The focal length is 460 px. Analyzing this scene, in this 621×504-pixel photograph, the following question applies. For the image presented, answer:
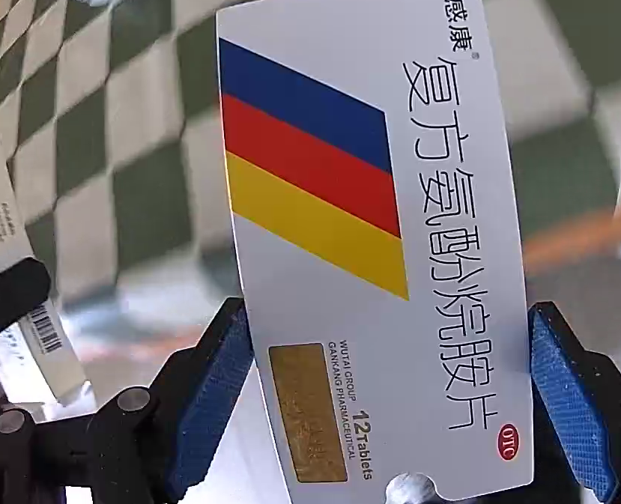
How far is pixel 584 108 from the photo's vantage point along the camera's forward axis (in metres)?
0.185

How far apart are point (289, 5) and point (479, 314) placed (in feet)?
0.318

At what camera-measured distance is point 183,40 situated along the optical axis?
0.300 m

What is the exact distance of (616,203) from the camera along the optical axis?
7.95 inches

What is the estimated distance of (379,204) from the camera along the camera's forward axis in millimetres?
113

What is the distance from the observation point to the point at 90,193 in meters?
0.328

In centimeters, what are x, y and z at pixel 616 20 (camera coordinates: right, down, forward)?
(15.6, -11.8, 17.7)

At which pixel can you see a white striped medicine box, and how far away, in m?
[370,216], 0.113 m

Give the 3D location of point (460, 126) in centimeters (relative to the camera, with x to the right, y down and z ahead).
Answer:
(3.8, -3.2, 10.9)

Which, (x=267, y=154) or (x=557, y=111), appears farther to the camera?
(x=557, y=111)

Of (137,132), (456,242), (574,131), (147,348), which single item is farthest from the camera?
(147,348)

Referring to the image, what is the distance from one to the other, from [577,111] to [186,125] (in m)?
0.235

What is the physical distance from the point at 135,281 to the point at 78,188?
104 mm

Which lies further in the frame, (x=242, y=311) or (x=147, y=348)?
(x=147, y=348)

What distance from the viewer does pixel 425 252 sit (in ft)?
0.371

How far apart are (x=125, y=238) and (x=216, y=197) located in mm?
85

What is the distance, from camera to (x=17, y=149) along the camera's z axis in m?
0.393

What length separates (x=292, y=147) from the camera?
11.4cm
